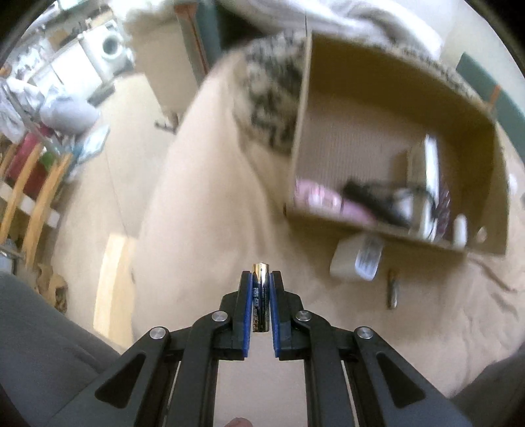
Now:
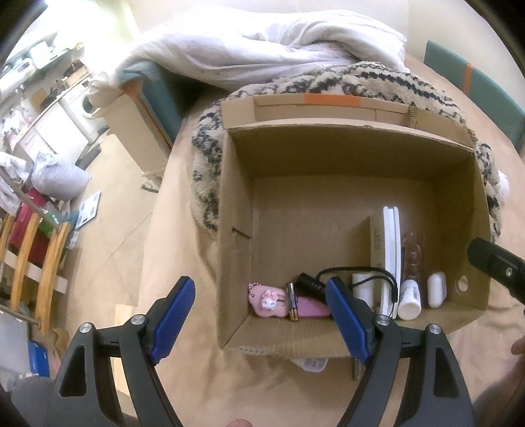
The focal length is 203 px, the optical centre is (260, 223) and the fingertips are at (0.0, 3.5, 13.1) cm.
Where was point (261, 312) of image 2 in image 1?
[308, 205]
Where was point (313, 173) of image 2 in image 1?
[365, 102]
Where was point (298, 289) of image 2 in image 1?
[346, 193]
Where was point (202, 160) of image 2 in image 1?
[259, 69]
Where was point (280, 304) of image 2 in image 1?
[327, 204]
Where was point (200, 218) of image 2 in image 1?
[249, 118]
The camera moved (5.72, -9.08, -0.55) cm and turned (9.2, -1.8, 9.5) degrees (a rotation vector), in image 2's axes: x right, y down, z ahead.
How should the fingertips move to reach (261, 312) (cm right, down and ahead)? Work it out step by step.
Match in image 1: (308, 205)
Lens distortion: too large to triangulate
Depth ≈ 21.5 cm
Right of the camera ≈ 0.1 cm
Down from the camera ≈ 10.1 cm
Offset = (right, down, depth) − fingertips = (0.1, 10.1, 21.5) − (0.0, 3.5, 13.1) = (0.1, 6.6, 8.4) cm
Between the fingers? no
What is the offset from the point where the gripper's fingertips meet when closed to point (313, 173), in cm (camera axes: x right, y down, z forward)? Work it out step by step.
Match in image 1: (365, 102)
Lens distortion: too large to triangulate
Depth ≈ 24.3 cm
Right of the camera ≈ 6.7 cm
Down from the camera ≈ -6.3 cm
Offset = (right, down, depth) − fingertips = (6.7, -6.3, 24.3) − (0.0, 3.5, 13.1) = (6.7, -9.8, 11.2) cm
Between the fingers? no
